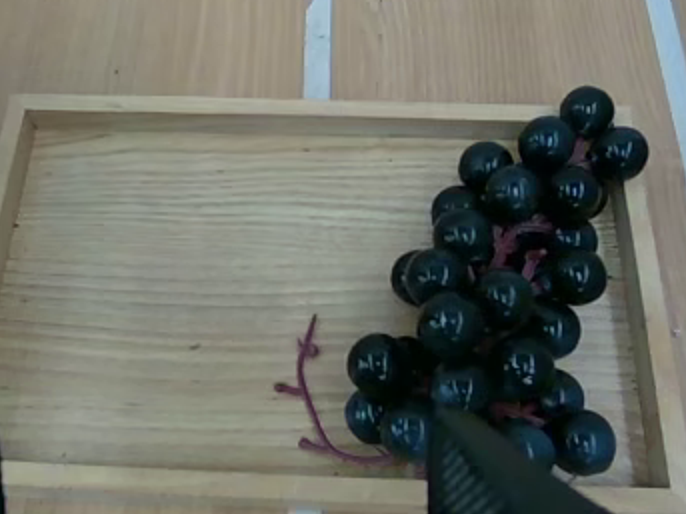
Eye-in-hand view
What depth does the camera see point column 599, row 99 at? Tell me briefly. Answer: Close to 300 mm.
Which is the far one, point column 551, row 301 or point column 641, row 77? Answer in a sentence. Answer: Point column 641, row 77 is further away.
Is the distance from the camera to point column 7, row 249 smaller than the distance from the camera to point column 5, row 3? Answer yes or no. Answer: yes
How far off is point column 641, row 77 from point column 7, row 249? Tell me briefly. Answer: Best guess: 287 mm.
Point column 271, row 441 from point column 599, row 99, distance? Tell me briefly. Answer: About 178 mm, straight-line.
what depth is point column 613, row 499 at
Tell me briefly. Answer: Estimated at 258 mm.
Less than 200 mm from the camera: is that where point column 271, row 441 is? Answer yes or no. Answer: no
